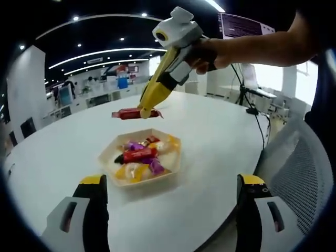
Give an estimate of the distance between the red bar located at (128,113) and the tray located at (173,164). Use inches. Answer in JSON.
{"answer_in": 6.0}
Give an estimate of the distance between the point at (177,214) and the point at (125,96). Use inches. Answer in JSON.
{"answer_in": 100.0}
Give an estimate of the distance between the point at (128,92) and the point at (259,76). Use inches. Answer in JSON.
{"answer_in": 172.6}
Give an estimate of the distance between the point at (139,210) and the point at (106,164). Use inches. Answer in JSON.
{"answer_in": 5.8}
